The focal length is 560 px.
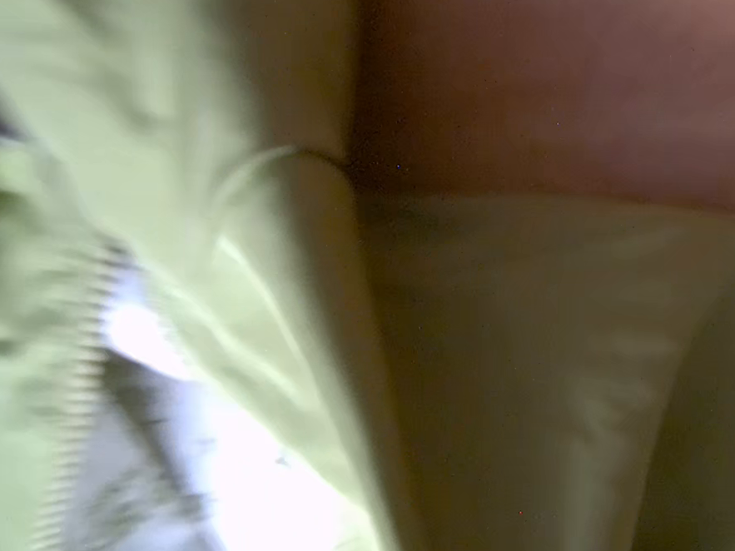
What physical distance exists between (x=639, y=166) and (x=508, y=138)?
0.030 meters

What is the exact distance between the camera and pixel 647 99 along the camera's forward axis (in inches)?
3.90

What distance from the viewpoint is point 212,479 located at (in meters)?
0.185

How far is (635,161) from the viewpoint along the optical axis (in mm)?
102

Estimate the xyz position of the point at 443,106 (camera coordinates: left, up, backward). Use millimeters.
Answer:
(-18, 36, -130)

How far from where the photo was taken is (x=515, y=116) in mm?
118

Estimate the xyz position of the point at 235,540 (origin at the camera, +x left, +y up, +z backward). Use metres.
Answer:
(0.037, -0.076, -0.186)

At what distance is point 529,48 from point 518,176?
25 millimetres

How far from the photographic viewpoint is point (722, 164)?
0.299ft

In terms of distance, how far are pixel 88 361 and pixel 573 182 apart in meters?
0.147

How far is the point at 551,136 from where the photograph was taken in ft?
0.373

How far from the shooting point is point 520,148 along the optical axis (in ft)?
0.390

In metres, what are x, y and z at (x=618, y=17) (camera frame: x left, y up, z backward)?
(-0.048, 0.047, -0.101)

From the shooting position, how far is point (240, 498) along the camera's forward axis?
0.182 meters

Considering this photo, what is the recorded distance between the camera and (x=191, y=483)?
0.622ft
